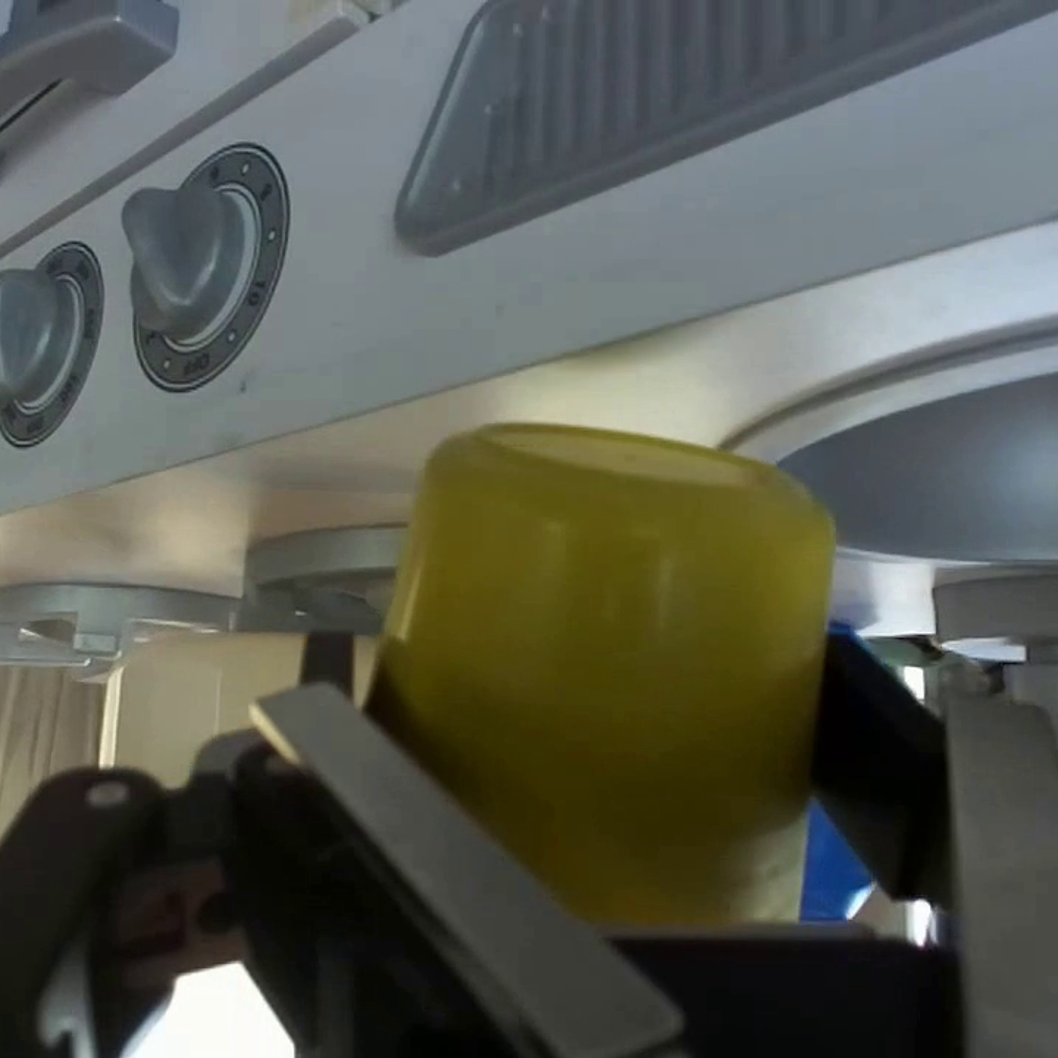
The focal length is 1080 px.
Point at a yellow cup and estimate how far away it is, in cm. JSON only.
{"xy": [609, 607], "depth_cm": 11.9}
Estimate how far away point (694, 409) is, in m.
0.179
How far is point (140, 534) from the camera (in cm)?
29.9
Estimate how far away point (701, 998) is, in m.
0.079
